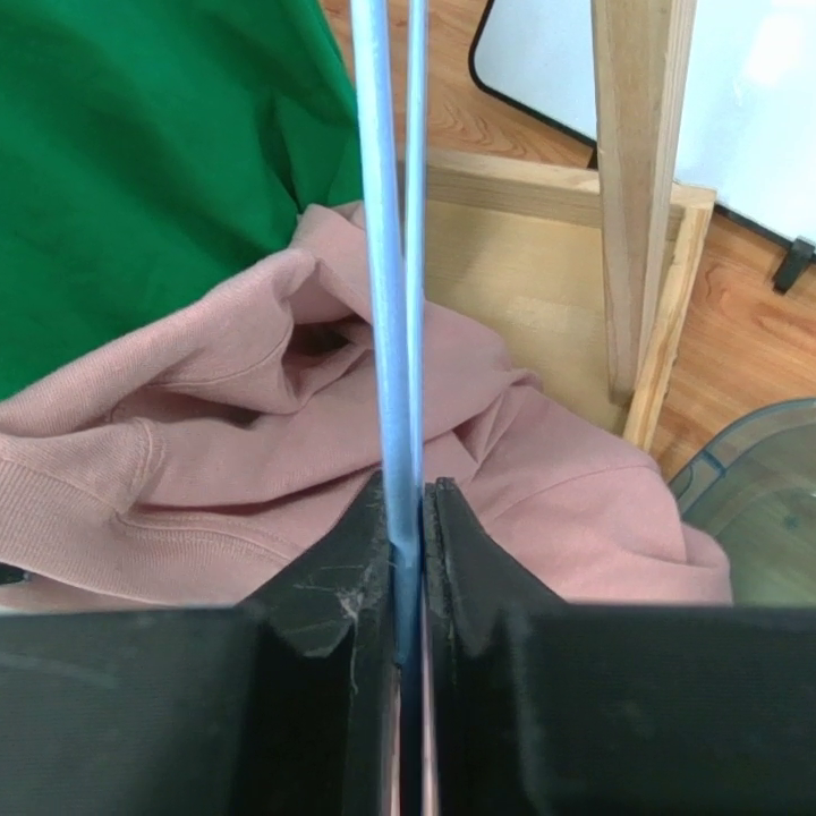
Prompt: Suppose the left side of the image were blacked out. Would the part of the pink garment at (150,479) be hidden?
Response: Yes.

Prompt: Swinging the camera to the right, is the pink garment at (150,479) lost from view later or earlier than the middle of the current shot?
Response: Earlier.

